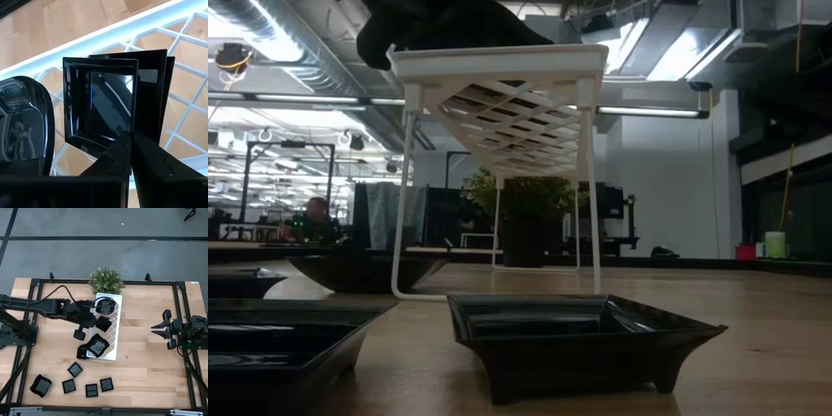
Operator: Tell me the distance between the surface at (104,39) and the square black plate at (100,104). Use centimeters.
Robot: 7.8 cm
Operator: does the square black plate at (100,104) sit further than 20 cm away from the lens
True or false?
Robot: false
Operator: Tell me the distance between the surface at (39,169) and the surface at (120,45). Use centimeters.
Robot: 12.6 cm
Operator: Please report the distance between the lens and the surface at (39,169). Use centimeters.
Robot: 13.2 cm
